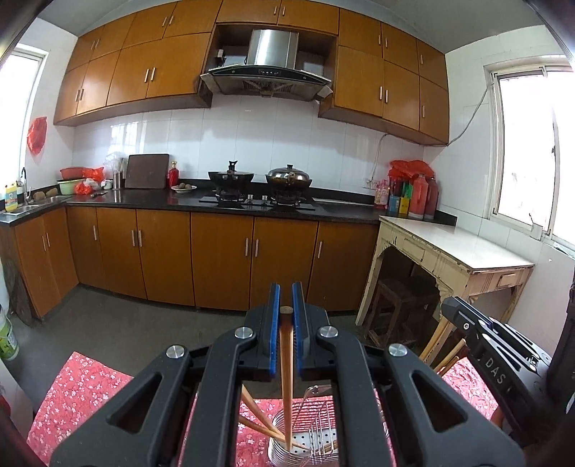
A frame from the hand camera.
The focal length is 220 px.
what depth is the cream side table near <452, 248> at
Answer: 766 millimetres
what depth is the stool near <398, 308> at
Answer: 1026 millimetres
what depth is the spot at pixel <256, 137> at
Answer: 1635 millimetres
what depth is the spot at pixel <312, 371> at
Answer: 61 millimetres
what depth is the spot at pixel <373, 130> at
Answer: 1718 millimetres
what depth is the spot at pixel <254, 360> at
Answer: 63 millimetres
